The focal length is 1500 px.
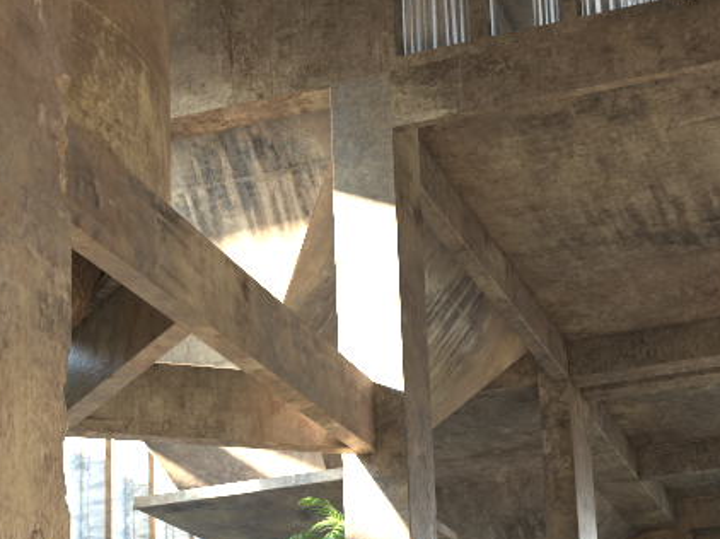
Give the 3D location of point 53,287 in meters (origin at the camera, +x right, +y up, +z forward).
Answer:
(-1.39, -0.10, 7.16)

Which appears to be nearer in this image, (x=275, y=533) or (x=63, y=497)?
(x=63, y=497)

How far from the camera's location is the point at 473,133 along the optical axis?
15.8 m

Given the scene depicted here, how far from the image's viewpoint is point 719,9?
1373 cm

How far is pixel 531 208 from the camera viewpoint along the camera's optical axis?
17.3m

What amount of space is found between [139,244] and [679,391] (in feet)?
48.0

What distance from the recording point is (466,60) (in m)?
14.5

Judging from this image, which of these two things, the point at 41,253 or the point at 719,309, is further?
the point at 719,309

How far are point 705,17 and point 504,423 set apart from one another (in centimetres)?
990

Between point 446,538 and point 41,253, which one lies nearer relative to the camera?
point 41,253

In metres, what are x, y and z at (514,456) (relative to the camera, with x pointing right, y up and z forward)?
(2.46, -2.94, 24.04)

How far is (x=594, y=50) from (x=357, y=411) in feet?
12.9

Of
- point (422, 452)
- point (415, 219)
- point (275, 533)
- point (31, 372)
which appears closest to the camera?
point (31, 372)

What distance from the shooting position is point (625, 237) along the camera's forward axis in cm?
1805

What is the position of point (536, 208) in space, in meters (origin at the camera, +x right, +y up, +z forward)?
(2.00, 0.68, 17.36)

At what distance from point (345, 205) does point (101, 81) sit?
14.9 feet

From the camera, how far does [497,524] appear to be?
84.1 ft

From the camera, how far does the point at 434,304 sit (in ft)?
60.3

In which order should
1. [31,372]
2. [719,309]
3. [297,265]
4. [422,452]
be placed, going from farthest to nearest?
[719,309]
[297,265]
[422,452]
[31,372]

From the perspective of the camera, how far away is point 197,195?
15980 mm

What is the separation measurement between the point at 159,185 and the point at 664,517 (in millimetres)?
19270

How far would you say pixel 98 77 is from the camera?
400 inches

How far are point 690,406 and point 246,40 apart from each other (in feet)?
36.6
